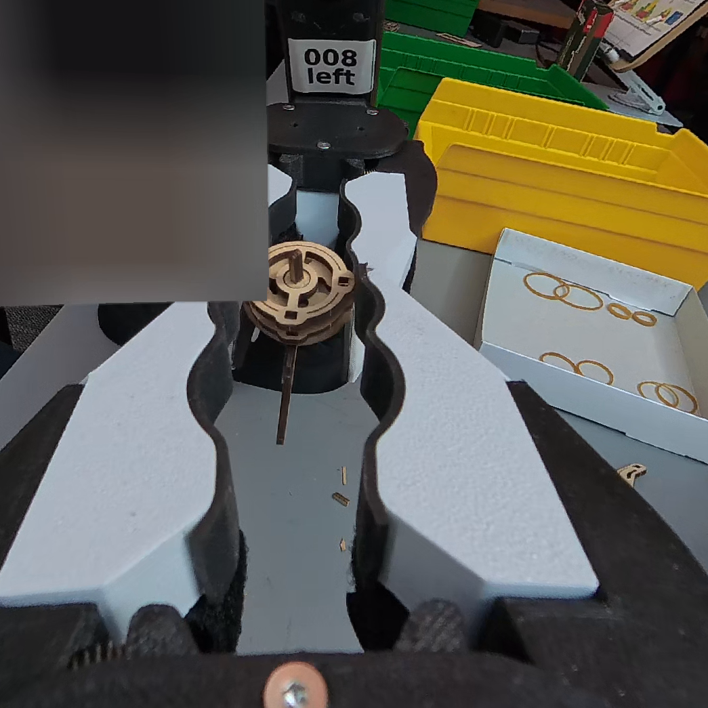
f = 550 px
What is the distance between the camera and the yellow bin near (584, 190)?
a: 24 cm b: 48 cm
b
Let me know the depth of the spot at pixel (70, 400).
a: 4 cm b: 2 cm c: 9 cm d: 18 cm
c
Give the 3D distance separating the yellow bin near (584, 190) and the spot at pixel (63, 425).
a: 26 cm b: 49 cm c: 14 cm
b
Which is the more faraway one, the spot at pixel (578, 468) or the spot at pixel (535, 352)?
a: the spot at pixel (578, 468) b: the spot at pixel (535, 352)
b
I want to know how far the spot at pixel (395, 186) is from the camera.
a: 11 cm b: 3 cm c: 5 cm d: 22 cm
d
